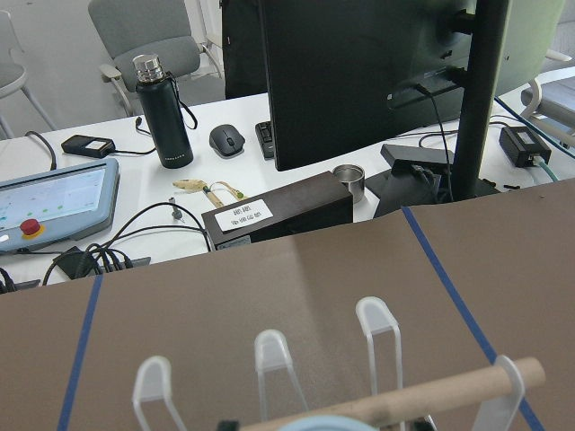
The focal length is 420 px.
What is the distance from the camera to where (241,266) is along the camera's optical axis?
1.658 ft

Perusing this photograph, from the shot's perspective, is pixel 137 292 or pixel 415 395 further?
pixel 137 292

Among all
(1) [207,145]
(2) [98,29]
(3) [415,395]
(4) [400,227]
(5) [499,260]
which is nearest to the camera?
(3) [415,395]

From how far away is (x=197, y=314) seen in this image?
0.46 meters

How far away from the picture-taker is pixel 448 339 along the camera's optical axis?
402 millimetres

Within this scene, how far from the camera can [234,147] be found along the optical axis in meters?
0.90

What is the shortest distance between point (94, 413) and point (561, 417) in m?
0.41

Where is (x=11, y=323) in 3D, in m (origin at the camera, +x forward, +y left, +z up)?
(0.474, 0.317, -0.126)

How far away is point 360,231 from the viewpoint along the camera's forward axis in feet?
1.74

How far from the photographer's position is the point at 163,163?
0.89 m

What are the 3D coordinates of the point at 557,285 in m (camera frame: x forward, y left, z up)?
(0.435, -0.283, -0.076)

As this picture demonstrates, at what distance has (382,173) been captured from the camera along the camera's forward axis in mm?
783

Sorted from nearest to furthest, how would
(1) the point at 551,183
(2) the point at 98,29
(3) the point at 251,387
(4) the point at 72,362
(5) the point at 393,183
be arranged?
(3) the point at 251,387 < (4) the point at 72,362 < (1) the point at 551,183 < (5) the point at 393,183 < (2) the point at 98,29

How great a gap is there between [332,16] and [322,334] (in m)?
0.35

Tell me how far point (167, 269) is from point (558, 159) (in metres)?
0.72

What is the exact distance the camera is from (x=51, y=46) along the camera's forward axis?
2.03m

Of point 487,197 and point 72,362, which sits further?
point 487,197

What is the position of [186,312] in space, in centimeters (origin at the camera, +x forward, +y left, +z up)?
(46.1, 11.3, -10.9)

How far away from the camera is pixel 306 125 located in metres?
0.56

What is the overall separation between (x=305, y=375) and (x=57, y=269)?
1.620 ft

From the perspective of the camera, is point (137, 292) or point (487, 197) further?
point (487, 197)

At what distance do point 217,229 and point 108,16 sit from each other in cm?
166.3

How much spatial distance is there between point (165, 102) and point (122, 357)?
527 mm
